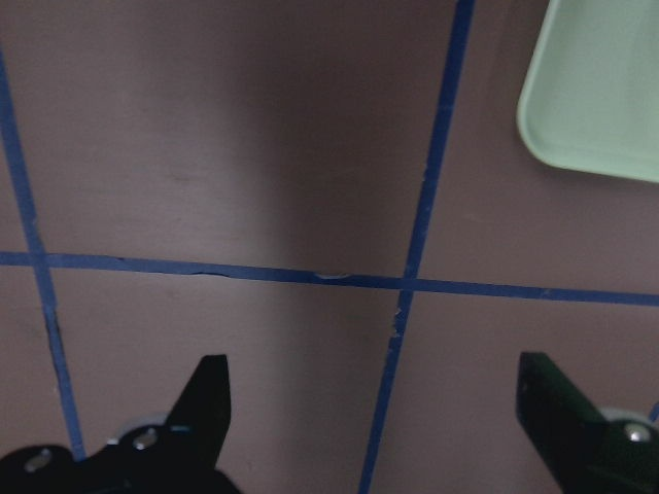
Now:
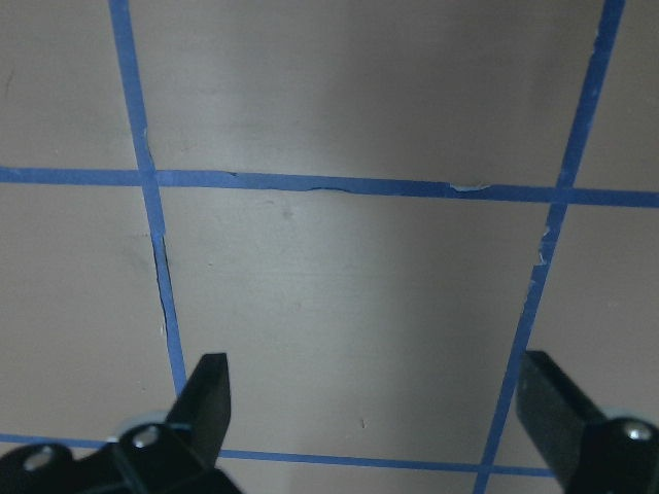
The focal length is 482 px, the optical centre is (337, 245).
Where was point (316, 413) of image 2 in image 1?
hidden
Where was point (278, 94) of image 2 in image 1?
[160, 196]
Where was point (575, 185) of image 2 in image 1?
[418, 277]
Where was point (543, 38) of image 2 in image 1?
[386, 165]
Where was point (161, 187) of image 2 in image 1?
[51, 268]
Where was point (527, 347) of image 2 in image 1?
[388, 401]
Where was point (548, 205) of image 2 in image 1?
[397, 291]
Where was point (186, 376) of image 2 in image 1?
[80, 428]
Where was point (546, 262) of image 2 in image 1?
[399, 335]
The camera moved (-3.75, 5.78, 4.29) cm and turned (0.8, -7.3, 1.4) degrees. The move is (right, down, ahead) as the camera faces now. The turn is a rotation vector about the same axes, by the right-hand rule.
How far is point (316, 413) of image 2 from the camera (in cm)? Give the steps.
In image 1: hidden, so can't triangulate
Estimated depth ~ 36.5 cm
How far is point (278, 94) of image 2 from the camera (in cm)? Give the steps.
In image 1: (160, 196)
Lens distortion: small
With the camera's turn undone = (160, 196) rotated by (-0.8, 7.3, -1.4) degrees = (226, 208)
Parallax in y = 208 - 94 = 114 px
Pixels from centre = 208 - 245 = -37 px
Depth = (focal length * move down - pixels from centre * move ahead) / parallax = (482 * 5.78 - (-37) * 4.29) / 114 = (2785.96 - (-158.73)) / 114 = 2944.69 / 114 = 25.8 cm
